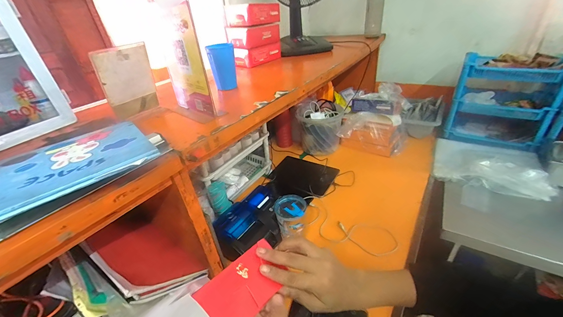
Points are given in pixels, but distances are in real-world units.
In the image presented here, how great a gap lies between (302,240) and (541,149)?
3.497 ft

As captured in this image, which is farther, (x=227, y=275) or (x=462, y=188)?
(x=462, y=188)

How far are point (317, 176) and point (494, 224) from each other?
26.06 inches

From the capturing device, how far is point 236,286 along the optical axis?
0.255 meters

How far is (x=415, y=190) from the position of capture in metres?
0.819

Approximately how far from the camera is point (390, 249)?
0.660 m

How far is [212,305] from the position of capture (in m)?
0.230

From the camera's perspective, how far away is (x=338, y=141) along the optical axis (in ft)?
3.457

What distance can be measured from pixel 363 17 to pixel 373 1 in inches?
3.76

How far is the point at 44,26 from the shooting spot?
5.415 ft

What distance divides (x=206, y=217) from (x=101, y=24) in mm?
2267

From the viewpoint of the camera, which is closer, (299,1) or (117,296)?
(117,296)

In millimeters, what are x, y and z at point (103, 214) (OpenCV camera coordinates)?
(-239, 76, 321)

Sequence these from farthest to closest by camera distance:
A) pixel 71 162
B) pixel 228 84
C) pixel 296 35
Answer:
1. pixel 296 35
2. pixel 228 84
3. pixel 71 162

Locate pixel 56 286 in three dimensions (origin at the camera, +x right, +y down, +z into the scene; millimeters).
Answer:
(-432, 245, 458)

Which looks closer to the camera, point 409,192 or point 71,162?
point 71,162

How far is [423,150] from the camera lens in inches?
39.43

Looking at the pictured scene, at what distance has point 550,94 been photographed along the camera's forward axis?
943 millimetres

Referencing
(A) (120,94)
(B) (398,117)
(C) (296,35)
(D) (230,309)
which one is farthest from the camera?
(C) (296,35)

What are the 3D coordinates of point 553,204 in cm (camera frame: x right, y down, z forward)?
(80.1, 13.5, 70.4)

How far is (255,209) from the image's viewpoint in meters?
0.726

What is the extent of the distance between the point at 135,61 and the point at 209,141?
9.43 inches

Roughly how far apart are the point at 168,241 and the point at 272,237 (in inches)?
11.11
